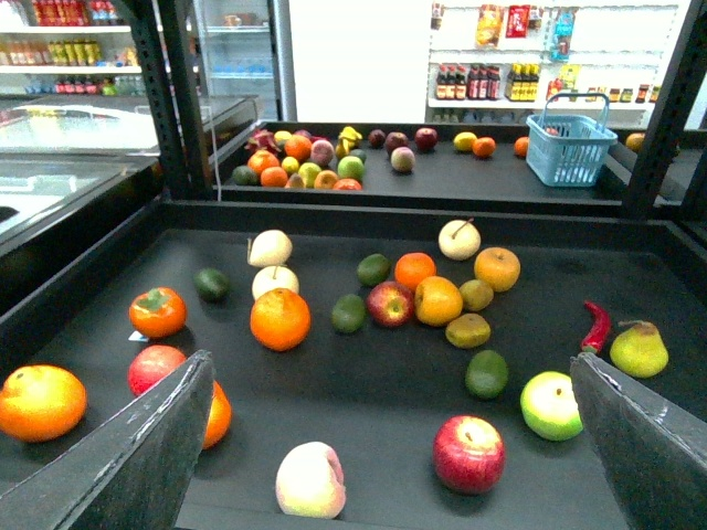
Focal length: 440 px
Query: To slide the pale peach horizontally in the image until it touches the red apple, which way does the pale peach move, right or left?
Result: right
Query: If a depth image from this camera shows near things brighter, would the red apple appear brighter than the red chilli?
Result: yes
Query: From the camera's view, would pushing the red apple on its left side make it slide toward the pale peach?
Result: no
Query: Would the pear be left of centre in a horizontally flipped copy of this image?
Result: yes
Query: To make 'the red apple is ___ the camera than the red chilli' true, which would you put in the blank, closer to or farther from?
Result: closer to
